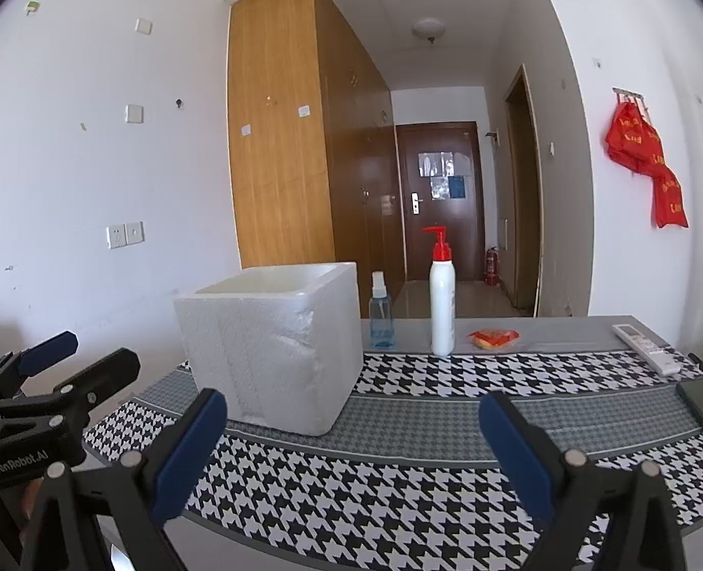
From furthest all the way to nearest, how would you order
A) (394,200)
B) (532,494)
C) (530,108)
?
(394,200) > (530,108) > (532,494)

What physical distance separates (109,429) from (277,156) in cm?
151.1

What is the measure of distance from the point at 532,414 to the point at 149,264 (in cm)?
137.1

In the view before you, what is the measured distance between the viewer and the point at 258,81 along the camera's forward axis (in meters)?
1.438

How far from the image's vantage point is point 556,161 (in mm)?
1427

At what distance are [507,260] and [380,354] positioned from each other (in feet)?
9.857

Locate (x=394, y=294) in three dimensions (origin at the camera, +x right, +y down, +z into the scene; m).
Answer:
(0.454, 0.093, 3.281)

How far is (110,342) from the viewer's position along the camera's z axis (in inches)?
36.12

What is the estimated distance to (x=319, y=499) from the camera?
0.227m

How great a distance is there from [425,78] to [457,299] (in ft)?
8.663

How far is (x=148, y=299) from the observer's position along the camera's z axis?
1.118 m

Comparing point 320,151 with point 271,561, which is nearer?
point 271,561

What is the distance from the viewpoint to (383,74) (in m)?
2.963

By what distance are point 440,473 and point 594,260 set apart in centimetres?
137.0

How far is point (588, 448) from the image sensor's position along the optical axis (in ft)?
0.718

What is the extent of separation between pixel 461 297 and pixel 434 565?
3.207 metres

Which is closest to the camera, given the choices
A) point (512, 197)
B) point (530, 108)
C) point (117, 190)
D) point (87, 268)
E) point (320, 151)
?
point (87, 268)

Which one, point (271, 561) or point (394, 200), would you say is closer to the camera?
point (271, 561)

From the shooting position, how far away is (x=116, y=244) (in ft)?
3.136

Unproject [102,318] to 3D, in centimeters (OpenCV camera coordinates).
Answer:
(-92.8, 10.9, 89.0)

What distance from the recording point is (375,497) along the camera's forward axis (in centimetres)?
22.5

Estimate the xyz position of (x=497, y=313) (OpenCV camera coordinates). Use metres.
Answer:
(1.319, 0.244, 2.612)

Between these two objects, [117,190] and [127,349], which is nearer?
[127,349]
